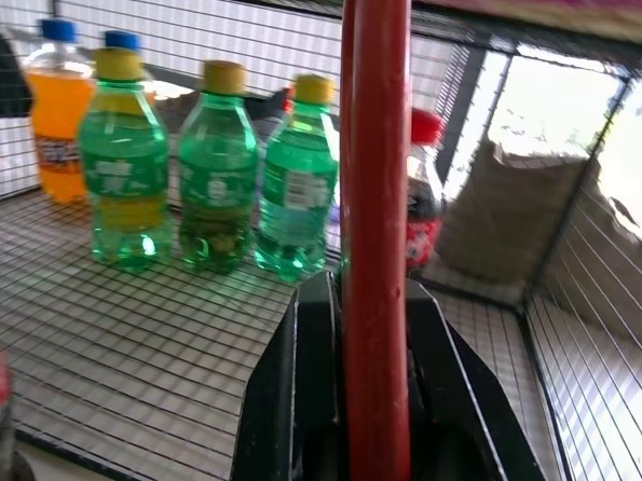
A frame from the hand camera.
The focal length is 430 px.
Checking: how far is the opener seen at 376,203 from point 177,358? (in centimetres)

about 23.4 centimeters

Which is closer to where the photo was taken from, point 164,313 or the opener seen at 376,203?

the opener seen at 376,203

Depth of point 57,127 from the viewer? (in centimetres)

about 35.9 centimeters

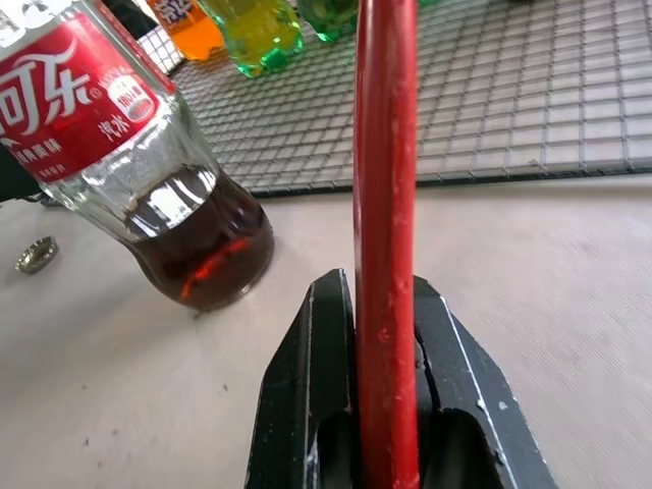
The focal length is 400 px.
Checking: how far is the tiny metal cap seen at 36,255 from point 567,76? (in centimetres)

about 34.4 centimeters

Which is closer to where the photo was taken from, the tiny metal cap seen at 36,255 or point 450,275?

point 450,275

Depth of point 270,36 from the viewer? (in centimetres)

about 29.5 centimeters

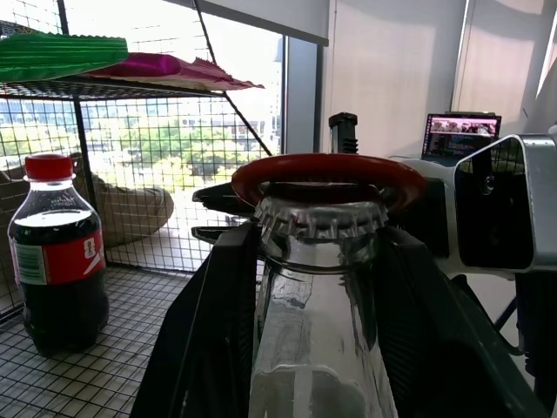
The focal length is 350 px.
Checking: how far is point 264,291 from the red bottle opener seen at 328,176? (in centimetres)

about 3.6 centimeters

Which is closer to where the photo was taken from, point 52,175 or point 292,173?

point 292,173

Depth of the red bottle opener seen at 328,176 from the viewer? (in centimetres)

about 7.6 centimeters

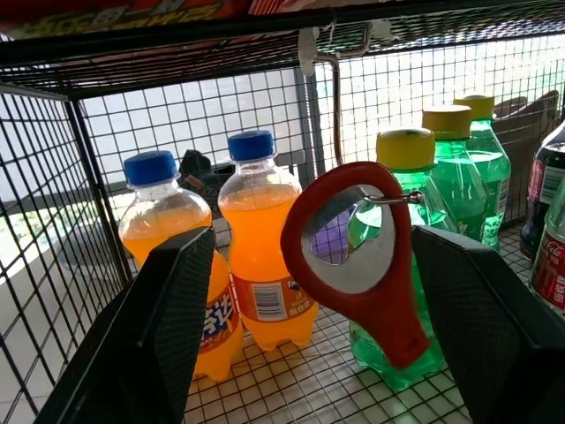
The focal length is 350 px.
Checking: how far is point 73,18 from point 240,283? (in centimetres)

about 20.7 centimeters

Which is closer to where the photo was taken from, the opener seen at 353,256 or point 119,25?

point 119,25

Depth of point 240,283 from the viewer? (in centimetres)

about 25.3 centimeters

